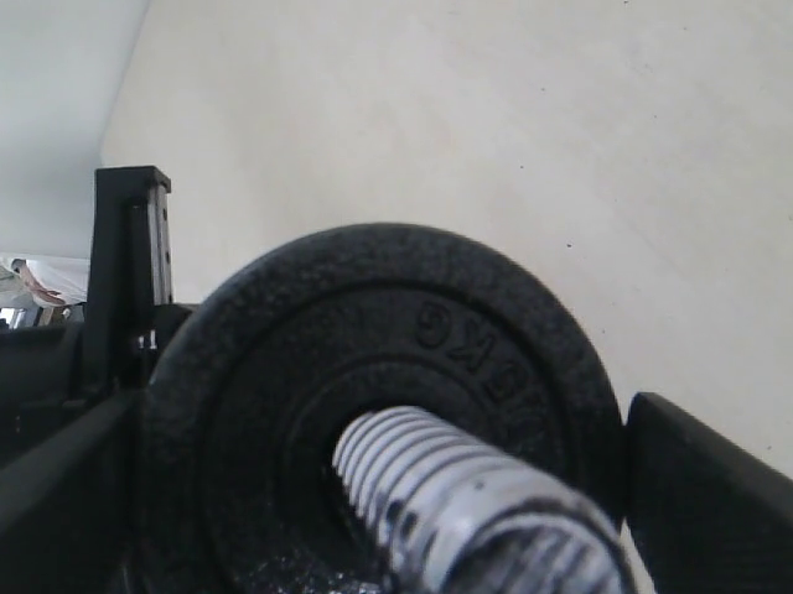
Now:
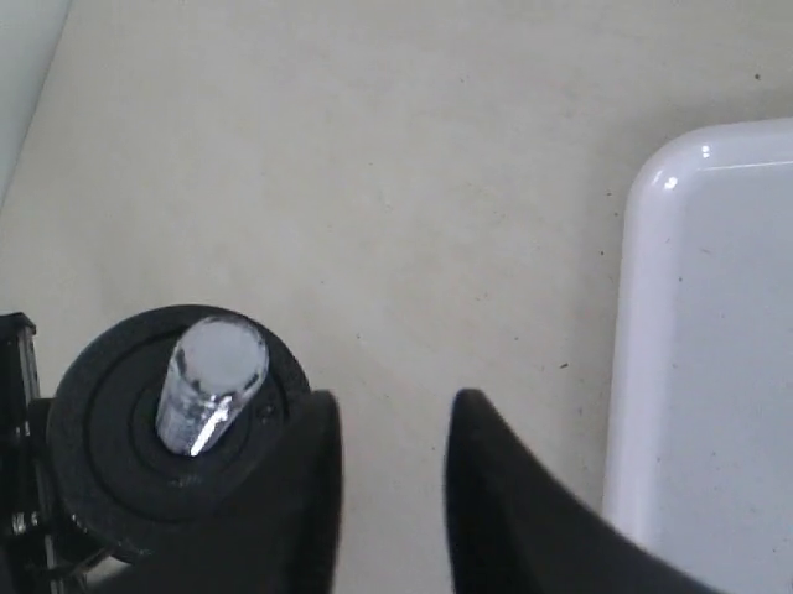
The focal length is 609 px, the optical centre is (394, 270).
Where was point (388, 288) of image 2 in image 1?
[636, 180]
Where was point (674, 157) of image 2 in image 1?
out of view
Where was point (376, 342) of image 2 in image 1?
[603, 250]
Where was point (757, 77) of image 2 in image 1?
out of view
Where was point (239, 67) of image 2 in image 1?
out of view
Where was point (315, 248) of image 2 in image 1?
[525, 113]
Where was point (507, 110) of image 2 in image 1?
out of view
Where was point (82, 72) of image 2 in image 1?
out of view
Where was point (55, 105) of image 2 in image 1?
out of view
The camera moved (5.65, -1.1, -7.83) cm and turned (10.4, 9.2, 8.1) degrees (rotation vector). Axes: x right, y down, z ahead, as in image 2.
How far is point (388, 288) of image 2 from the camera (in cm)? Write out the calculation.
Same point in image 1: (636, 180)
Lens distortion: small
Corrected for the turn = (636, 180) rotated by (-10.4, -9.2, -8.1) degrees = (520, 268)
Disparity in x = 520 − 388 = 132 px
Pixels from centre = 520 − 394 = 126 px
Depth = (focal length × move right − pixels from centre × move ahead) / disparity = (609 × 5.65 − 126 × (-7.83)) / 132 = (3440.85 − (-986.58)) / 132 = 4427.43 / 132 = 33.5 cm
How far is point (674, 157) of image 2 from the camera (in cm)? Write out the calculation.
Same point in image 1: out of view, so can't triangulate
Estimated depth ≈ 24.2 cm
